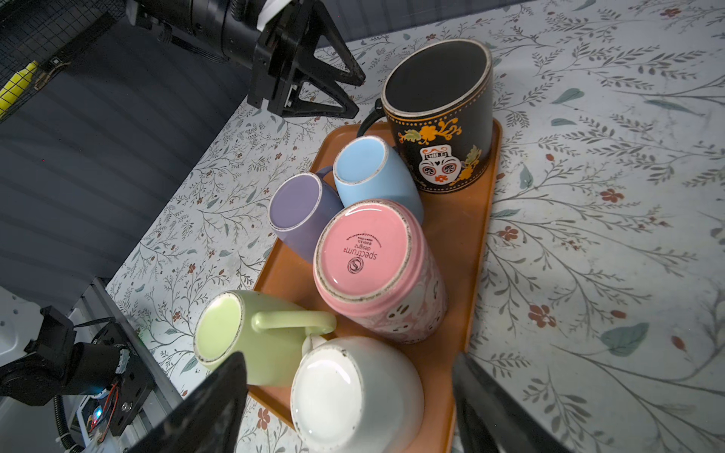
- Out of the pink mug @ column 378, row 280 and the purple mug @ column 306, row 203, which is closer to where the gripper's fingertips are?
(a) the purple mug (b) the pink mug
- (b) the pink mug
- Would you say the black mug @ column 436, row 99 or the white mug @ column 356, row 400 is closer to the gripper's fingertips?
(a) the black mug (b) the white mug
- (b) the white mug
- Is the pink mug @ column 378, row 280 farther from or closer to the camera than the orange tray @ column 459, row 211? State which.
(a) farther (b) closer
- (b) closer
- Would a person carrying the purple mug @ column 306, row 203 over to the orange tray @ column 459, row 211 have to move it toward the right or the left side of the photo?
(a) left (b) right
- (b) right
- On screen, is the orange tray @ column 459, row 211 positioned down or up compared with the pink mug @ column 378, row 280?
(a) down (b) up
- (b) up
